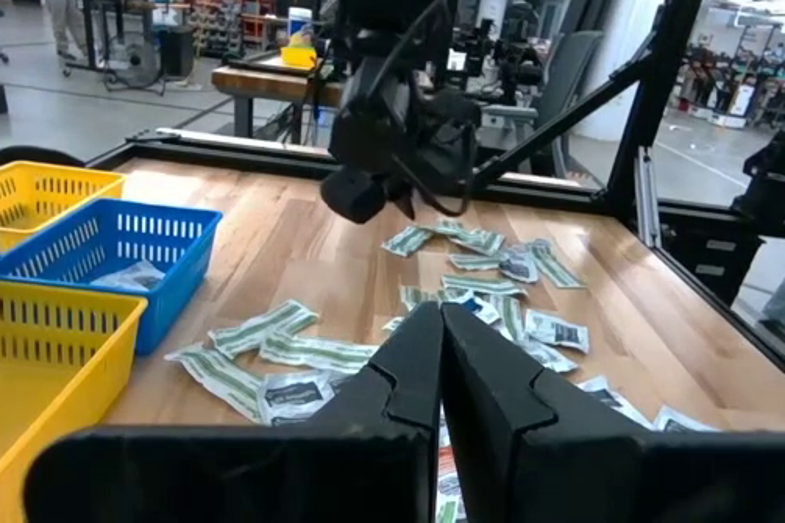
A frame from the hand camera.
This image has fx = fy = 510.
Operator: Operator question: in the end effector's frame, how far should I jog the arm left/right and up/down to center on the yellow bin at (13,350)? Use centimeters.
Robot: The alignment correction needed for the yellow bin at (13,350) in the gripper's frame is 25.4 cm to the left and 11.6 cm down.
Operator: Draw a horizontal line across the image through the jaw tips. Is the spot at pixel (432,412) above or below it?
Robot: The spot at pixel (432,412) appears below the jaw tips in the image.
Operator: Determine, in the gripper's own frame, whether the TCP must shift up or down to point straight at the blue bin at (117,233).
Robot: In the tool frame, the vertical direction toward the blue bin at (117,233) is down.
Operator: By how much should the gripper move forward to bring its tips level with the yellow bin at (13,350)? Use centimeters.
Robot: Approximately 18.1 cm.
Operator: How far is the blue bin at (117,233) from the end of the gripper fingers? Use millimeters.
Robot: 429 mm from the fingertips.
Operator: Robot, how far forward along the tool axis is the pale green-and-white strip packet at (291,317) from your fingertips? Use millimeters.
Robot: That'd be 275 mm.
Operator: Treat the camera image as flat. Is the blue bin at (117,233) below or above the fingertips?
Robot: The blue bin at (117,233) appears above the fingertips in the camera image.
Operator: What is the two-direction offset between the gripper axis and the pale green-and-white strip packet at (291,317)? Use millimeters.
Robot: To line the gripper up with the pale green-and-white strip packet at (291,317) in its own frame, it should move 95 mm to the left and 141 mm down.
